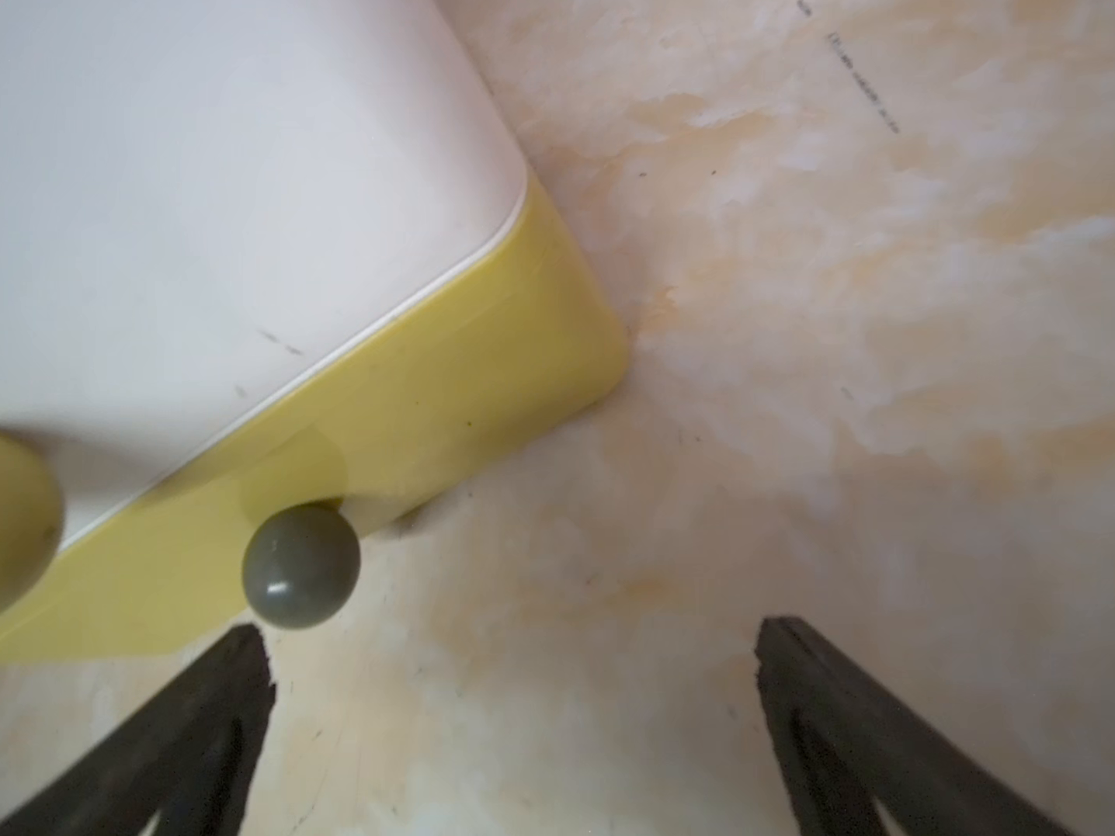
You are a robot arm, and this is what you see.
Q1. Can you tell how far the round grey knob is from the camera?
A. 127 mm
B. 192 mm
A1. A

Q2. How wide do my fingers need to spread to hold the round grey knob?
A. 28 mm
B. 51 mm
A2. A

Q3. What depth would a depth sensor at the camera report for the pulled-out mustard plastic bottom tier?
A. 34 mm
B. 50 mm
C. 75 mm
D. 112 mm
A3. D

